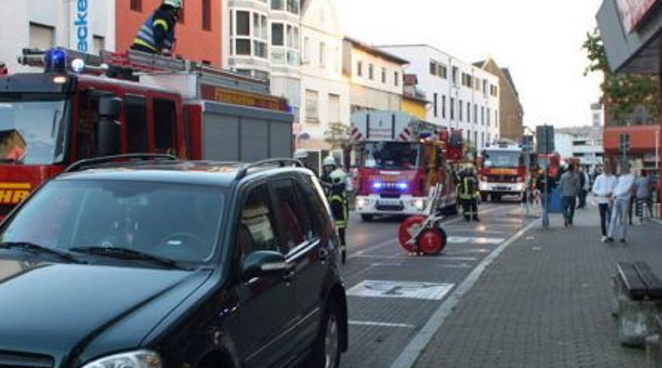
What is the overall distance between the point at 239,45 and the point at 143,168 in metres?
45.6

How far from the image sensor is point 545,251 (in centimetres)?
1859

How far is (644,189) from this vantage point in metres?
28.7

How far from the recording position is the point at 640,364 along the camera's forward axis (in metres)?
7.83

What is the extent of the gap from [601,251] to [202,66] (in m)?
9.11

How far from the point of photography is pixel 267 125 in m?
14.4

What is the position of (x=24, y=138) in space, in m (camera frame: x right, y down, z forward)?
(-2.88, -0.42, 9.42)

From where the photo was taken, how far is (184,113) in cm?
1180

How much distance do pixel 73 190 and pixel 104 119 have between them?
3.19 meters

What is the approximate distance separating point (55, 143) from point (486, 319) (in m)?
4.78

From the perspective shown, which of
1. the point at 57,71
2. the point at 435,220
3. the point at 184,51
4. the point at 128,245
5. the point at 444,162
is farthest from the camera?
the point at 184,51

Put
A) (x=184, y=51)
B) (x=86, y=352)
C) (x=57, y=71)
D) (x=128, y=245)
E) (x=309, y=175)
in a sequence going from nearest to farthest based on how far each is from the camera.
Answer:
1. (x=86, y=352)
2. (x=128, y=245)
3. (x=309, y=175)
4. (x=57, y=71)
5. (x=184, y=51)

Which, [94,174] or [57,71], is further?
[57,71]

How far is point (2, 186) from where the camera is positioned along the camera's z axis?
9.19 meters

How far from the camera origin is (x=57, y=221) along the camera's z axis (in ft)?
20.1

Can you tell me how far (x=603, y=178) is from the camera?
20337 mm

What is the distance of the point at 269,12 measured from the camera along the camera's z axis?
53.6 m

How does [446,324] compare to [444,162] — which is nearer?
[446,324]

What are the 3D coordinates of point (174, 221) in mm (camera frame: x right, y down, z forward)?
(-937, 229, 5925)

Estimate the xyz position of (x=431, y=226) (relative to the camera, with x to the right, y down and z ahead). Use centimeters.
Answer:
(186, 79, 1799)

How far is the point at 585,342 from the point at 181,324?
5.23 metres

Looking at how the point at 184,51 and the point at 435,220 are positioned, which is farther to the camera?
the point at 184,51

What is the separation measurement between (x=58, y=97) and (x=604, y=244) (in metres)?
13.4
